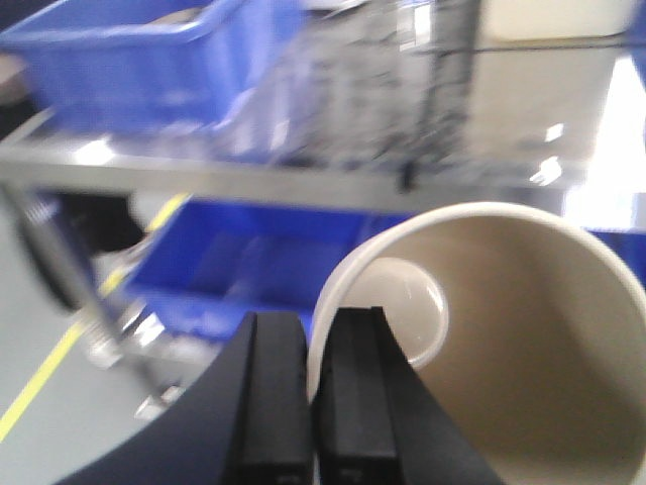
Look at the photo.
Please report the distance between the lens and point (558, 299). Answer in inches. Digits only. 5.4
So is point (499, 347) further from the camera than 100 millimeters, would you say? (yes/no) yes
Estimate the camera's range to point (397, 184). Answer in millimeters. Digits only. 621
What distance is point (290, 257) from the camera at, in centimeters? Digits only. 124.6
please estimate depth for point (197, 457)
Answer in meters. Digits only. 0.069
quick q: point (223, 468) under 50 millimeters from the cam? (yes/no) no
